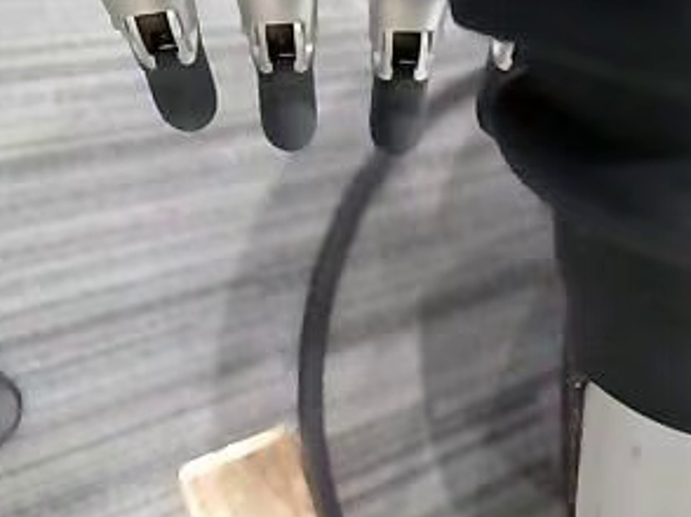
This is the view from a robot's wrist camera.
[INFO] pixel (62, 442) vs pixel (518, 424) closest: Pixel (62, 442).
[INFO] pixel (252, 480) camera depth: 616 mm.
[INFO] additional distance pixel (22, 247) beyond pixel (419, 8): 426 mm.
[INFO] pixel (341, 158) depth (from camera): 694 mm.
